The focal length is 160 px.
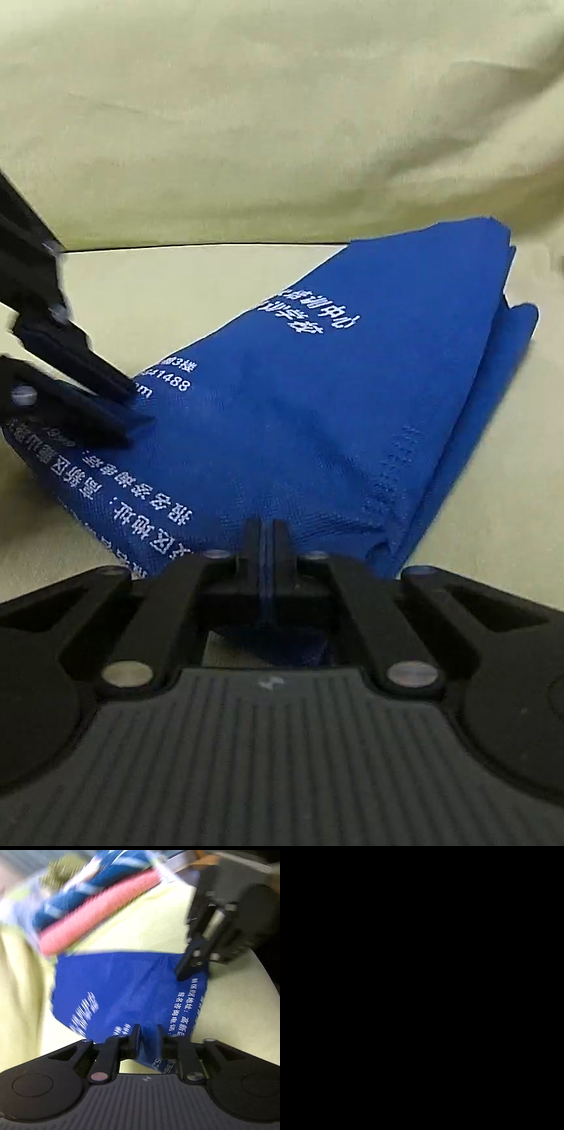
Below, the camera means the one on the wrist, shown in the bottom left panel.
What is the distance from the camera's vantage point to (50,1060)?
6.8 cm

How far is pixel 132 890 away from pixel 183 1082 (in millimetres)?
503

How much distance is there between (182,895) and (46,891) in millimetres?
744

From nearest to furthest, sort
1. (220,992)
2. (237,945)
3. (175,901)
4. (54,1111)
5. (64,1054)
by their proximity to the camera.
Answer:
1. (54,1111)
2. (64,1054)
3. (237,945)
4. (220,992)
5. (175,901)

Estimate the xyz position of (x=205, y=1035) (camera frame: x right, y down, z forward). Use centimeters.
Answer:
(8.0, 5.5, 18.5)

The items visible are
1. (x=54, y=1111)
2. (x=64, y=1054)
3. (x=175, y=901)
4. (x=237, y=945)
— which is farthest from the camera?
(x=175, y=901)

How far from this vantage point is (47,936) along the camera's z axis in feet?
1.69

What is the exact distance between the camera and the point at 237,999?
18.2 centimetres

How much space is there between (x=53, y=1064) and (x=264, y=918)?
7.19 inches

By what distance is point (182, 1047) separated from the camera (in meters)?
0.09

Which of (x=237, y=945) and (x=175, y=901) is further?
(x=175, y=901)

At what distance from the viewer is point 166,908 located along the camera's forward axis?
35.8cm

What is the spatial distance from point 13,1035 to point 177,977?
14.78 inches

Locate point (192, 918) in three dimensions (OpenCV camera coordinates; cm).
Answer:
(6.6, -9.2, 18.8)

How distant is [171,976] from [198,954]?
6.3 cm

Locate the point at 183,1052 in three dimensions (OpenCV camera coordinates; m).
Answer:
(0.023, 0.033, 0.082)

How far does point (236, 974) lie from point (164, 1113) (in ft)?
0.68

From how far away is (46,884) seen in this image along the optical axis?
66.8cm

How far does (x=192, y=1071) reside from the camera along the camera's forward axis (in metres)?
0.06

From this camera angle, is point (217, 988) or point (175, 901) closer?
point (217, 988)

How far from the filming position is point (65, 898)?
458 mm

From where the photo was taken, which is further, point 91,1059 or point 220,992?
point 220,992

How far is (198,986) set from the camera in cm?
21.0
